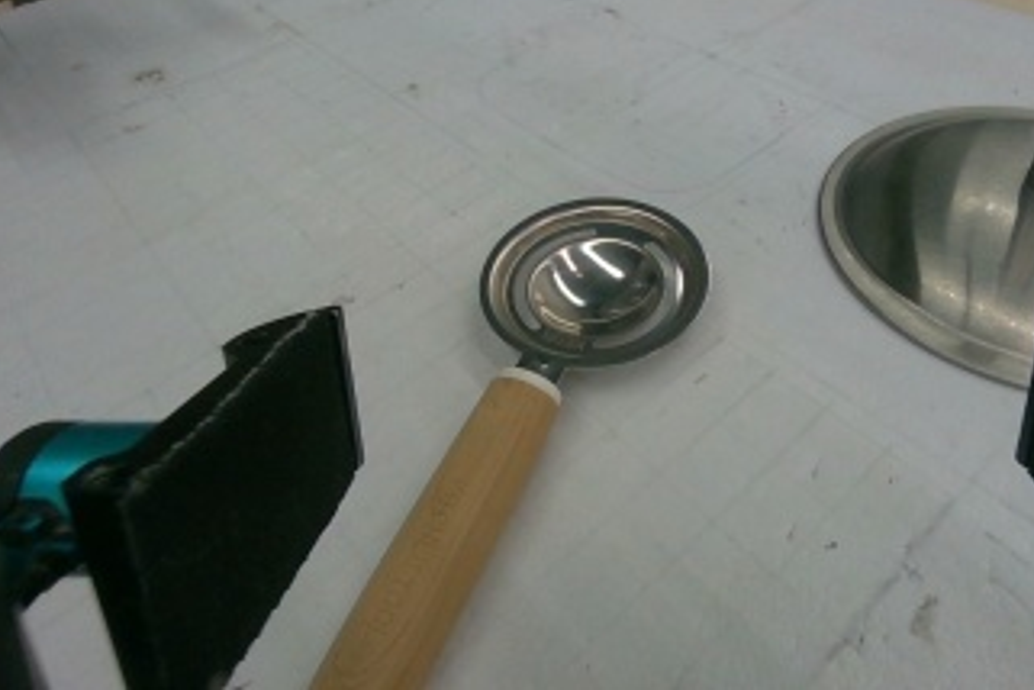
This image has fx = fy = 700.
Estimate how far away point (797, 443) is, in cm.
19.2
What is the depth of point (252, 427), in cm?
6.8
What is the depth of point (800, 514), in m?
0.178
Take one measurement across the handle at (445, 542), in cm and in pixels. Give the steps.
Actual span ≈ 2.0 cm
Edge pixels: (408, 522), (481, 562)
Apparent span = √((481 - 408)² + (562 - 522)²) = 83 px
